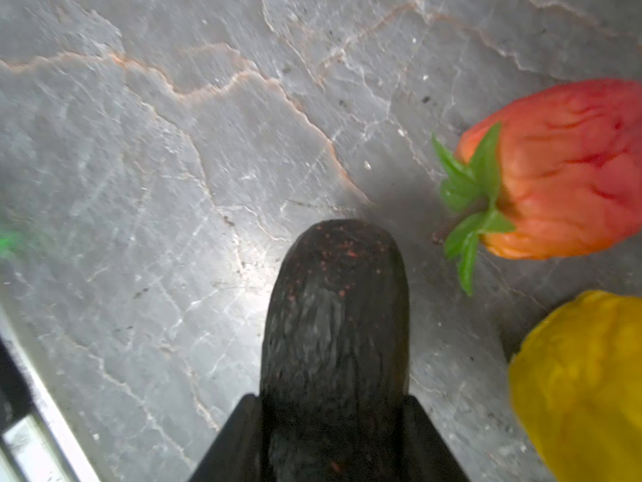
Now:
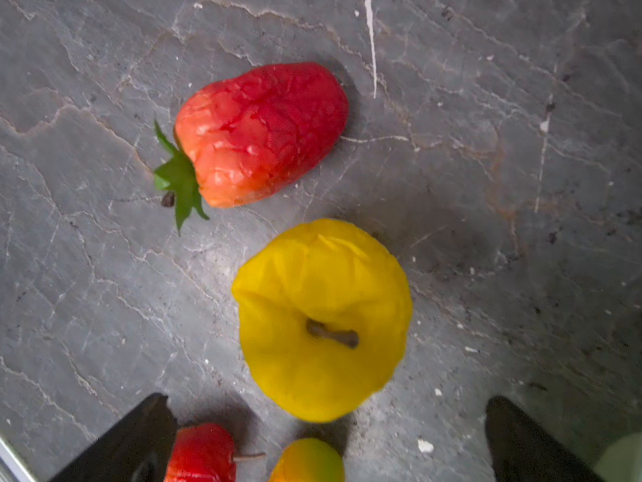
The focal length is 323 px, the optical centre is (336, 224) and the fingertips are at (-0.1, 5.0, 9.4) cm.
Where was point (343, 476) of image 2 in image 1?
out of view
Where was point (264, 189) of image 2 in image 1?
[597, 251]
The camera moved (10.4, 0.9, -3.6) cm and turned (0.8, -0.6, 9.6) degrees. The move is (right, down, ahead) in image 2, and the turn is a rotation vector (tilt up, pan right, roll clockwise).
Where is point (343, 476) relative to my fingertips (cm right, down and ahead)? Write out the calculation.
In image 1: out of view, so can't triangulate
Depth by eye ≈ 15.8 cm
Right of the camera ≈ 0.3 cm
Down from the camera ≈ 11.5 cm
Offset = (right, down, depth) - fingertips = (0.3, 11.5, 15.8) - (-0.1, 5.0, 9.4) = (0.4, 6.5, 6.4) cm
Between the fingers? no
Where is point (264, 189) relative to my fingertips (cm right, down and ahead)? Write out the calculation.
In image 1: (597, 251)
Lens distortion: small
Corrected for the turn = (597, 251) rotated by (-0.8, 0.6, -9.6) degrees = (604, 211)
Parallax in x = 604 - 264 = 340 px
Pixels from centre = 604 - 336 = 268 px
Depth = (focal length × move right - pixels from centre × move ahead) / parallax = (323 × 10.4 - 268 × (-3.6)) / 340 = (3359.2 - (-964.8)) / 340 = 4324 / 340 = 12.7 cm
Right of the camera = (x - centre x) × depth / focal length = (264 - 336) × 12.7 / 323 = -2.8 cm
Down from the camera = (y - centre y) × depth / focal length = (189 - 224) × 12.7 / 323 = -1.4 cm
Offset = (right, down, depth) - fingertips = (-2.8, -1.4, 12.7) - (-0.1, 5.0, 9.4) = (-2.7, -6.4, 3.3) cm
Between the fingers? no
